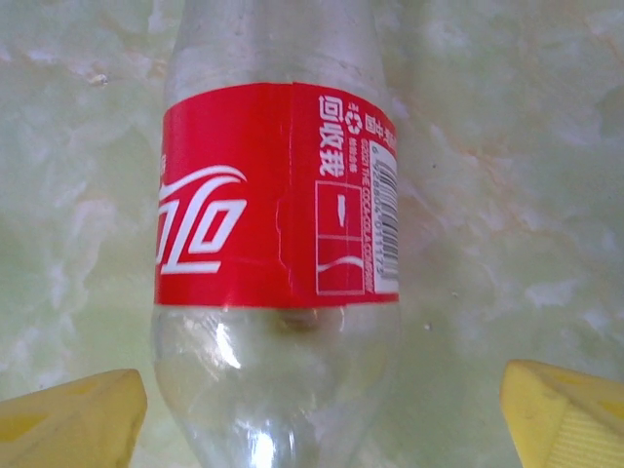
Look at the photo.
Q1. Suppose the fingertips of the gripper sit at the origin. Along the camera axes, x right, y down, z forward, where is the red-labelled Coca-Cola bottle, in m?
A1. (-0.009, -0.018, -0.017)

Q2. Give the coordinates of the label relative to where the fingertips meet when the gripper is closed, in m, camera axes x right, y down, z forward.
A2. (-0.009, -0.040, -0.019)

